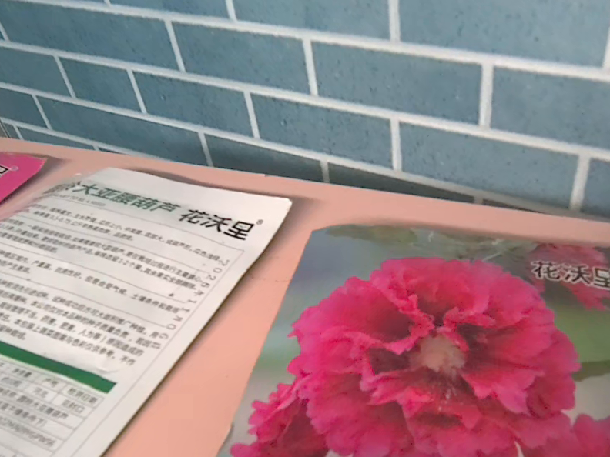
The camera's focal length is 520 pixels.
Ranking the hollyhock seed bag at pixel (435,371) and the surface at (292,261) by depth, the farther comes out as the surface at (292,261).
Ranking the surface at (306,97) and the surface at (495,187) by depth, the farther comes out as the surface at (306,97).
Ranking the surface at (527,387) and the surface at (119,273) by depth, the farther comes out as the surface at (119,273).
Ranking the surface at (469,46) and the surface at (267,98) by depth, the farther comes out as the surface at (267,98).
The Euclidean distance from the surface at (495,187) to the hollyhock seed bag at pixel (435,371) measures 9.5 inches.
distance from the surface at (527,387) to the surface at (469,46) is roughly 9.1 inches
